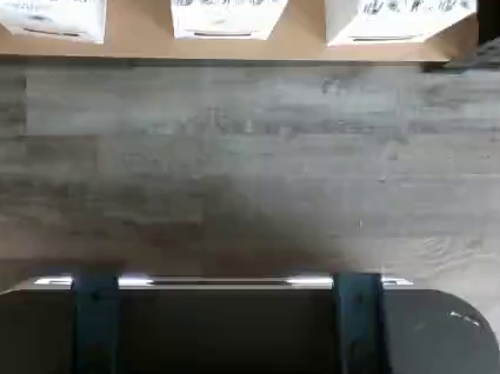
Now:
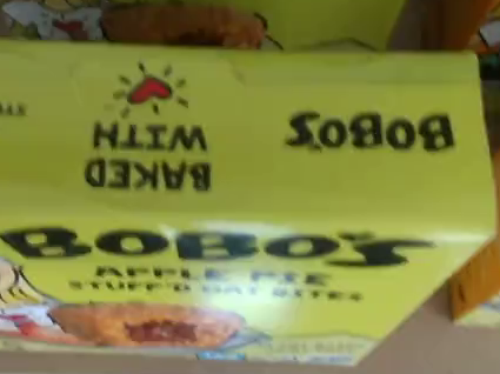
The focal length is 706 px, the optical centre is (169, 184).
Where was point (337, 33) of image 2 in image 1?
out of view
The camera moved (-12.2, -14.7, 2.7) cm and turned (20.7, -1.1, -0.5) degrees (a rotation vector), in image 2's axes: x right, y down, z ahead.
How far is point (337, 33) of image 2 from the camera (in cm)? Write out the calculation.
Same point in image 1: out of view, so can't triangulate
Estimated depth ≈ 27.3 cm
